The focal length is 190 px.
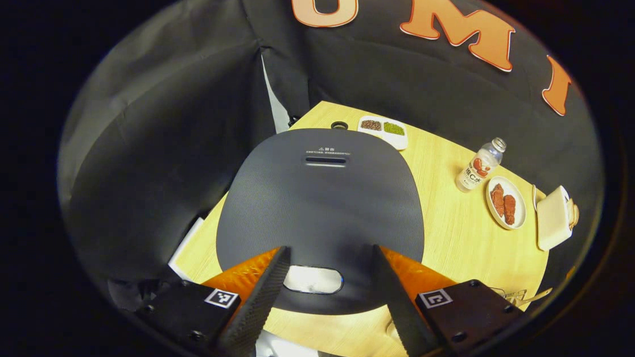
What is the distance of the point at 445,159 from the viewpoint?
457mm

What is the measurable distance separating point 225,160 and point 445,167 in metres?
1.024

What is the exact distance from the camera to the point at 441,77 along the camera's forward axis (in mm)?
392

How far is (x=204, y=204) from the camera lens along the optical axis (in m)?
0.896

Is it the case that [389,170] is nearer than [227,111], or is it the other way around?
[389,170]

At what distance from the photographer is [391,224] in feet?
0.507

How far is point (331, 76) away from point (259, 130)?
24.42 inches

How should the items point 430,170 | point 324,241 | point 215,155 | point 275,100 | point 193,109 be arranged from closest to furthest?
point 324,241, point 430,170, point 193,109, point 215,155, point 275,100

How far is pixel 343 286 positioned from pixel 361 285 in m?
0.015

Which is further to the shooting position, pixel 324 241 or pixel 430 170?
pixel 430 170

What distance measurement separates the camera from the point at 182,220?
2.445 feet

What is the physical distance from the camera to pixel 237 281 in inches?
3.28

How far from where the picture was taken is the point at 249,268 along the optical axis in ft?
0.335

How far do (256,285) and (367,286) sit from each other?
3.73 inches

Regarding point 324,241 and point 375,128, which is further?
point 375,128

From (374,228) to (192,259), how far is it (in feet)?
1.366

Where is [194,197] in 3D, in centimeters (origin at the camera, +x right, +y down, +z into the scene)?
(-64.6, 11.2, 79.0)

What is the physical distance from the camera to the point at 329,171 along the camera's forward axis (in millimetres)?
193

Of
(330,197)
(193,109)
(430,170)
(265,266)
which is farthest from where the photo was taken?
(193,109)

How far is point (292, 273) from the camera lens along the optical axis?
5.36 inches

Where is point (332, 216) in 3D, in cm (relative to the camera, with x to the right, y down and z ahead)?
(1.4, 4.0, 16.4)

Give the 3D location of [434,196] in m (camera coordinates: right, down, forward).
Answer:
(0.283, 0.050, 0.375)

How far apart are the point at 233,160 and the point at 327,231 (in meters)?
1.004
